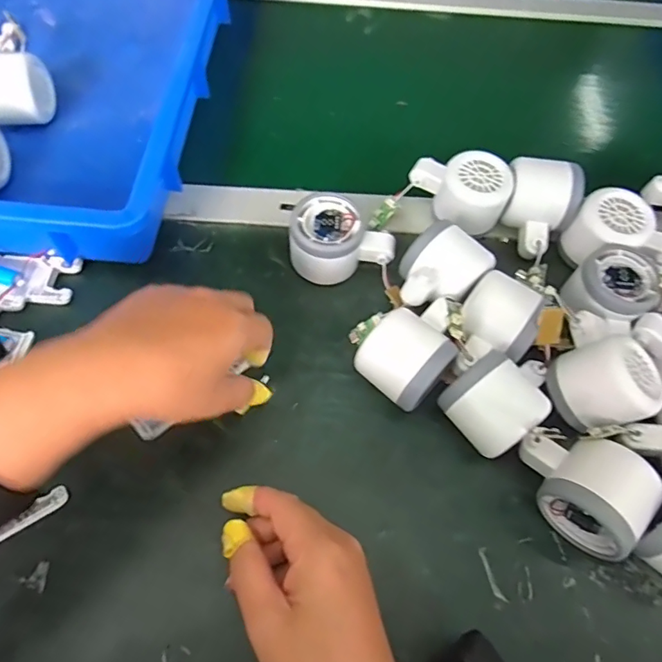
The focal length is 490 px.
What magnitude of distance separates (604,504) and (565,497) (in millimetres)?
22

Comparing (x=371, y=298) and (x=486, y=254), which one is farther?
(x=371, y=298)

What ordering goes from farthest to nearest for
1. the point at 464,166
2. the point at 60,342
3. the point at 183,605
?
1. the point at 464,166
2. the point at 183,605
3. the point at 60,342

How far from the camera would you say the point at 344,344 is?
39.3 cm

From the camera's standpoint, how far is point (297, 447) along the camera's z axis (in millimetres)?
354

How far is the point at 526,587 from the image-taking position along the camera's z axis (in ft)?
1.044

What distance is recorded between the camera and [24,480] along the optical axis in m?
0.224

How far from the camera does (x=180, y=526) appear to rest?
0.325m

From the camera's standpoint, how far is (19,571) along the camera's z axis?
30.7cm

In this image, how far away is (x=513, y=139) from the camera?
0.611 meters

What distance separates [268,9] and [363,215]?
36.0 cm

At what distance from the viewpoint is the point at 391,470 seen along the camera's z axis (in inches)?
13.64

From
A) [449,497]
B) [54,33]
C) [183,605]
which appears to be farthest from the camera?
[54,33]

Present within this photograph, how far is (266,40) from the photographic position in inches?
24.40

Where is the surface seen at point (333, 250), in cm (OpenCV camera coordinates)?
(0.2, -6.2, 37.5)

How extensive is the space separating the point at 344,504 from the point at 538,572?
13.4 centimetres

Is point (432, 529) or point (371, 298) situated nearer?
point (432, 529)

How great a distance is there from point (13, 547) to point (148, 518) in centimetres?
8.3

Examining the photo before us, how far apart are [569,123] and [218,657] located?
63.9cm

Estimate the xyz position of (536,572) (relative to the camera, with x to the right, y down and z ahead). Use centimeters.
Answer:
(13.5, 15.9, 32.3)

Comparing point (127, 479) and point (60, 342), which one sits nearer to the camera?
point (60, 342)

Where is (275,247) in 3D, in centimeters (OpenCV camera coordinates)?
(-4.9, -7.3, 42.9)

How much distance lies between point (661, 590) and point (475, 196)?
0.308m
